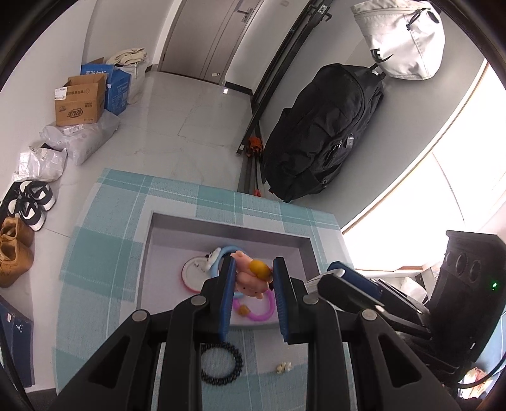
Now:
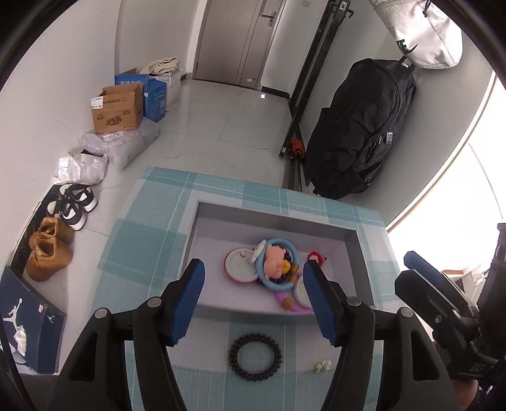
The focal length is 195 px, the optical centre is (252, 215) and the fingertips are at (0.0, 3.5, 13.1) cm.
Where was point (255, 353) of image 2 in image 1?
[216, 358]
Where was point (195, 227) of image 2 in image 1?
[150, 236]
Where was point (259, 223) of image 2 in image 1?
[213, 232]
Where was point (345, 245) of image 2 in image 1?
[299, 252]
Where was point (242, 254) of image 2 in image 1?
[196, 264]
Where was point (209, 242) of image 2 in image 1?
[164, 250]
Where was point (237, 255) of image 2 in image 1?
[192, 265]
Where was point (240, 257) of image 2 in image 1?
[195, 266]
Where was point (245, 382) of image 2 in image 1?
[210, 386]
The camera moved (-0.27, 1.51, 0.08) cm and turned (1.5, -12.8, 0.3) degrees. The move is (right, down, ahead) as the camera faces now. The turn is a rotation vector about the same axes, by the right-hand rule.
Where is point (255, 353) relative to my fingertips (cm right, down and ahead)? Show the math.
In image 1: (216, 358)
Lens distortion: too large to triangulate
Depth by eye ≈ 15.5 cm
Right of the camera ≈ 0.3 cm
Down from the camera ≈ 13.3 cm
Offset = (right, down, depth) − fingertips = (0.3, 13.3, 15.5) − (0.0, 3.5, 13.1) = (0.3, 9.8, 2.4) cm
Between the fingers? no
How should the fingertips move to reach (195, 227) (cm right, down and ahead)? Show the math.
In image 1: (150, 236)
Lens distortion: too large to triangulate
Depth by eye ≈ 18.0 cm
Right of the camera = (x − centre x) × depth / focal length = (195 − 252) × 18.0 / 195 = -5.3 cm
Down from the camera = (y − centre y) × depth / focal length = (227 − 215) × 18.0 / 195 = 1.1 cm
Offset = (right, down, depth) − fingertips = (-5.3, 1.1, 18.0) − (0.0, 3.5, 13.1) = (-5.3, -2.4, 4.9) cm
Between the fingers? no
